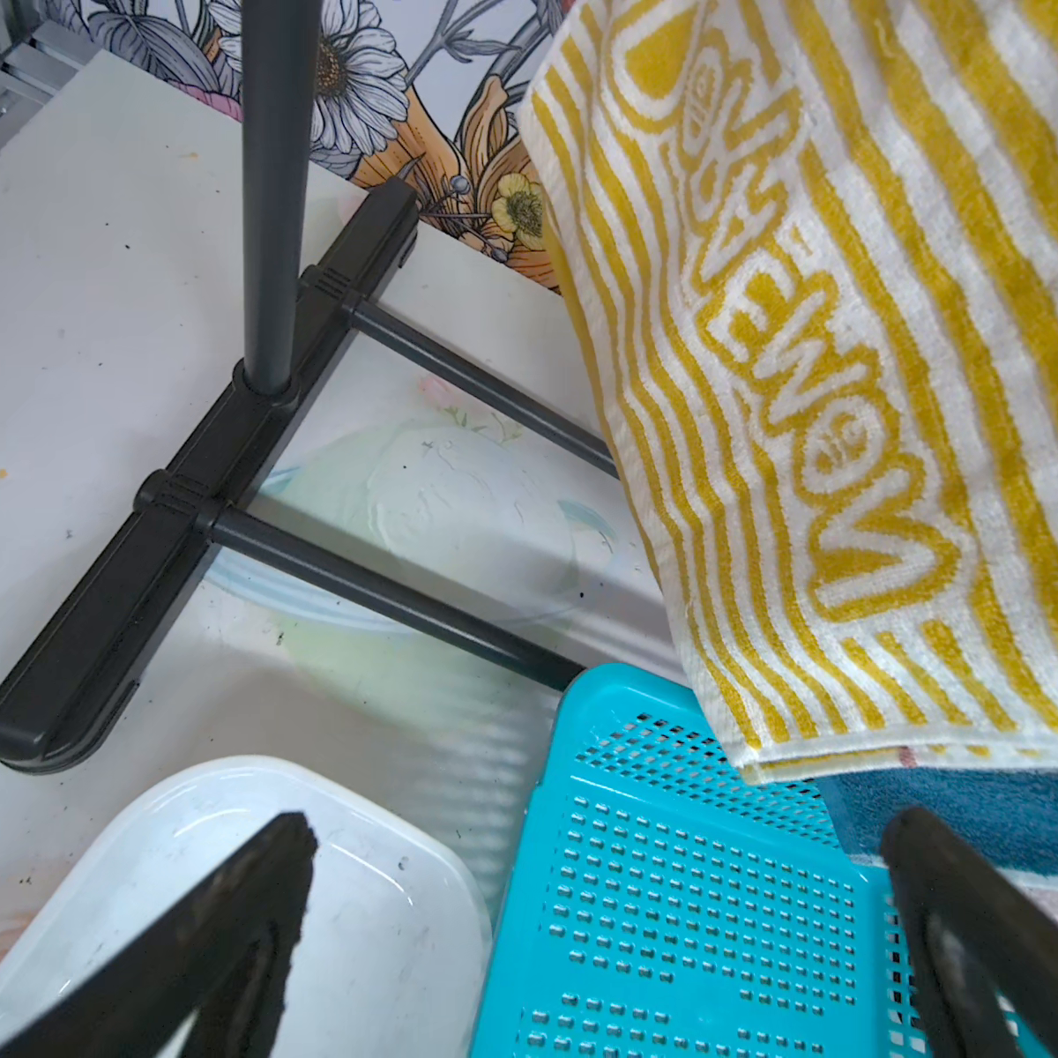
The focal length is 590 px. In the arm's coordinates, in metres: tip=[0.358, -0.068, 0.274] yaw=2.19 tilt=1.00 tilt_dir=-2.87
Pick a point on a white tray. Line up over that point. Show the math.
White tray: at (394, 949)
Spot straight below the gripper: (388, 826)
Offset right in the picture ≈ 0.021 m
Offset up in the picture ≈ -0.053 m
Picture right, in the arm's axes = (cos(yaw), sin(yaw)) = (cos(2.19), sin(2.19)) = (-0.580, 0.814)
Picture up, in the arm's axes = (-sin(yaw), cos(yaw)) = (-0.814, -0.580)
Move = offset right × picture right + offset up × picture up = 0.021 × (-0.580, 0.814) + (-0.053) × (-0.814, -0.580) = (0.031, 0.048) m
Target = tip + move = (0.358, -0.068) + (0.031, 0.048) = (0.389, -0.020) m
Length of the move = √(0.031² + 0.048²) = 0.057 m
Already lined up (within 0.02 m)? 0.057 ≥ 0.02, so no
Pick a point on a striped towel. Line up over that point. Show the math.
Striped towel: at (1017, 284)
Spot straight below the gripper: (388, 826)
Offset right in the picture ≈ 0.054 m
Offset up in the picture ≈ 0.088 m
Picture right, in the arm's axes = (cos(yaw), sin(yaw)) = (cos(2.19), sin(2.19)) = (-0.580, 0.814)
Picture up, in the arm's axes = (-sin(yaw), cos(yaw)) = (-0.814, -0.580)
Move = offset right × picture right + offset up × picture up = 0.054 × (-0.580, 0.814) + 0.088 × (-0.814, -0.580) = (-0.103, -0.007) m
Target = tip + move = (0.358, -0.068) + (-0.103, -0.007) = (0.255, -0.075) m
Length of the move = √((-0.103)² + (-0.007)²) = 0.103 m
Already lined up (within 0.02 m)? 0.103 ≥ 0.02, so no
